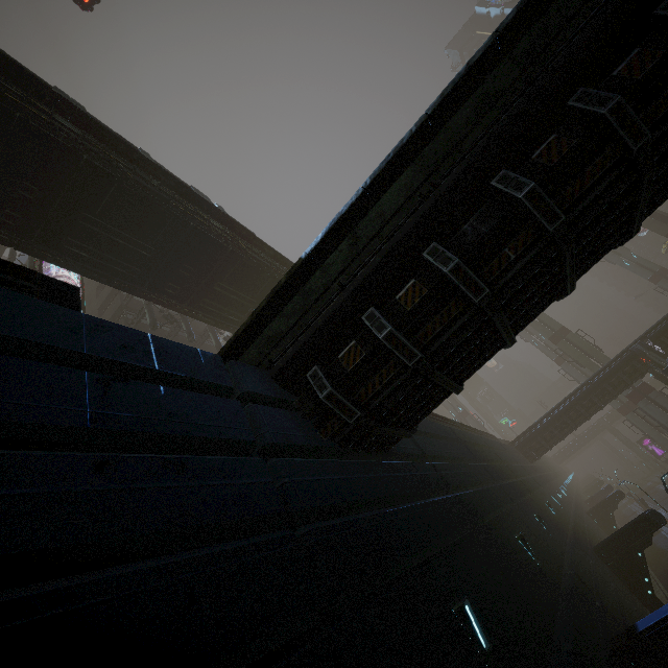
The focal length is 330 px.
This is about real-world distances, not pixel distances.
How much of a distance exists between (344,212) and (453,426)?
16240mm

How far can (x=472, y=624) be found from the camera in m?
4.77

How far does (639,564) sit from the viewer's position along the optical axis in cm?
1616

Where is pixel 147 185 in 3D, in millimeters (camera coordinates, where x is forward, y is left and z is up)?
(13227, 7378, 5890)

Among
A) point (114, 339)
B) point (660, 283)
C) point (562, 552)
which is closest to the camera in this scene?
point (114, 339)

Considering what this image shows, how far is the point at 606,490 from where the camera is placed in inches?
1550

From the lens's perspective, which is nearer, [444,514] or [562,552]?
[444,514]

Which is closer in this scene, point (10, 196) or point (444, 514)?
point (444, 514)

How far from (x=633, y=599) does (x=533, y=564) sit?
36.2 feet

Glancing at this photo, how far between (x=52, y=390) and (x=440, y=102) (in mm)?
5608

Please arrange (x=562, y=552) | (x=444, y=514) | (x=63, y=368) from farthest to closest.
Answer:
1. (x=562, y=552)
2. (x=444, y=514)
3. (x=63, y=368)

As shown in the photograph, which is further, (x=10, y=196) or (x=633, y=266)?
(x=633, y=266)

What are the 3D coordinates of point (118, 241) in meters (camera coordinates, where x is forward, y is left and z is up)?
(13.90, 8.97, 3.84)

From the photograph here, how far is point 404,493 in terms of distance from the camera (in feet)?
20.6

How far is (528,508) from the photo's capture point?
14.6 metres

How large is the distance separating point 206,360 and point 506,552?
8.87 metres

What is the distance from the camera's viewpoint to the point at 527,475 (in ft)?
71.2

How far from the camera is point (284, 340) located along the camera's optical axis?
6176 mm

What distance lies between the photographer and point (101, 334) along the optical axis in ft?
12.4

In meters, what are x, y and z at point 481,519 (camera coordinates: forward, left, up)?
(8.39, -3.71, -4.65)

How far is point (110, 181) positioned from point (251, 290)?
804 cm

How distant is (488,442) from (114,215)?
73.3 ft

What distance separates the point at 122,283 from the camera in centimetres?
1506
